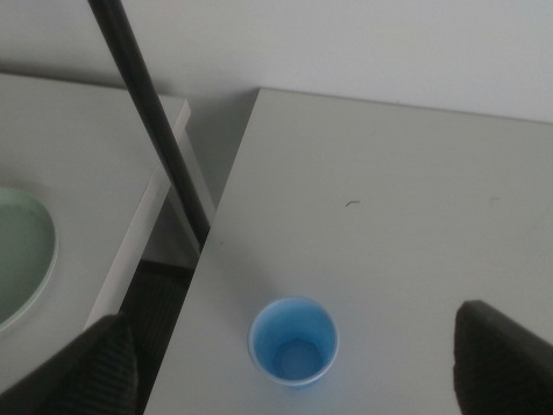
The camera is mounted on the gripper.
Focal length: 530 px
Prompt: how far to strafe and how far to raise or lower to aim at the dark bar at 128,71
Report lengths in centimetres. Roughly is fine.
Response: 12 cm to the left; 3 cm up

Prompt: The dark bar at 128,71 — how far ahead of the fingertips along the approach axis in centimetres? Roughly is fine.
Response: 32 cm

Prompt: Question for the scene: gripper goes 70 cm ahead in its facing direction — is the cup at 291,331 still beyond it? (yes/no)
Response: No

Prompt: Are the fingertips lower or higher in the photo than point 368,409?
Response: Higher

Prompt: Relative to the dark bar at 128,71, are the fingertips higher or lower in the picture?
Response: Lower

